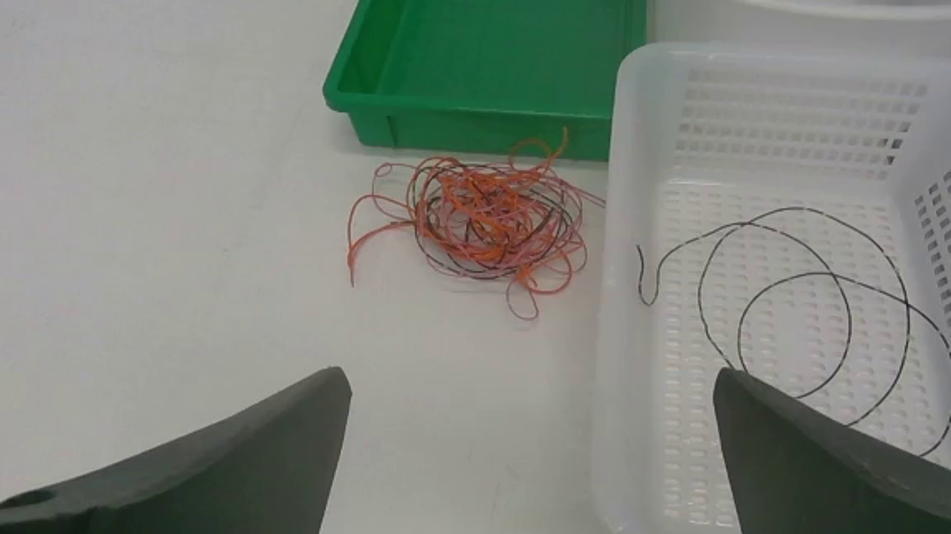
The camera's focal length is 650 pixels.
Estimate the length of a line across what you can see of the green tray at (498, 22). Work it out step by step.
Real size ≈ 24.5 cm
Edge pixels: (353, 18), (644, 35)
Size in pixels = √((644 - 353)² + (35 - 18)²) = 291 px
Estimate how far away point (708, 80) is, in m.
0.453
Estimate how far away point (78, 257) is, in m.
0.489
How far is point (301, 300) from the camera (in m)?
0.465
